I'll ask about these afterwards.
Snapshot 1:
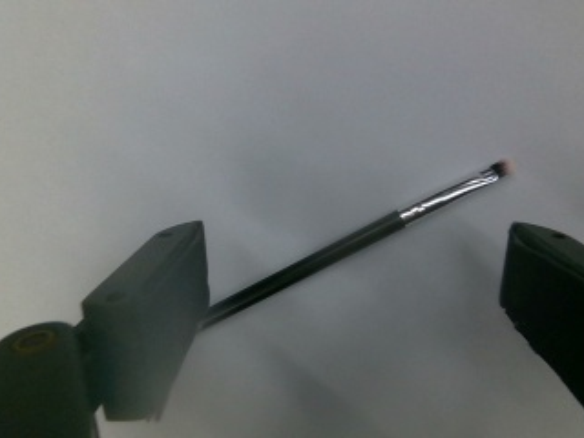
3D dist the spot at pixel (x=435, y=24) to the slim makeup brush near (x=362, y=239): 7 cm
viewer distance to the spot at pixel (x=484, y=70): 11 cm
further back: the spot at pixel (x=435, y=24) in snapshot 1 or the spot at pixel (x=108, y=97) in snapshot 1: the spot at pixel (x=108, y=97) in snapshot 1
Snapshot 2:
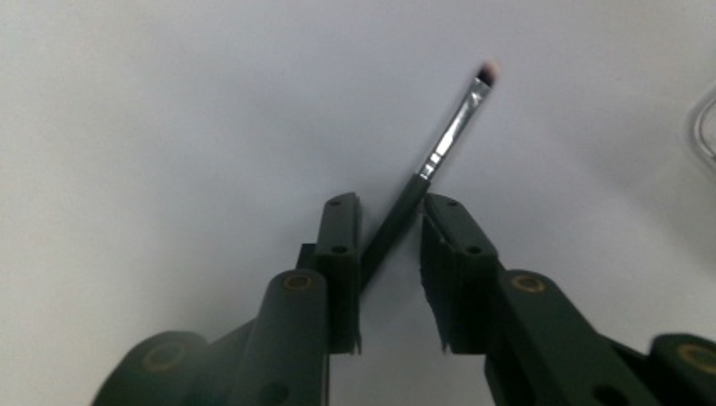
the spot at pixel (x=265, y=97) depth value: 10 cm
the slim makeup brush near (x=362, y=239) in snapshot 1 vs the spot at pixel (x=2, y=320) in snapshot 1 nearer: the slim makeup brush near (x=362, y=239) in snapshot 1
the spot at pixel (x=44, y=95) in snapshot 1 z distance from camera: 14 cm
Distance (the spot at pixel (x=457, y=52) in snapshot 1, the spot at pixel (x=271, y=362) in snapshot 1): 11 cm
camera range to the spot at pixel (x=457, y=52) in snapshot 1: 12 cm
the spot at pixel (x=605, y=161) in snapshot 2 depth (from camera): 11 cm
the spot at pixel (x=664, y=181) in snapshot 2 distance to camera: 11 cm
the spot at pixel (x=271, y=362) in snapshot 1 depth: 13 cm
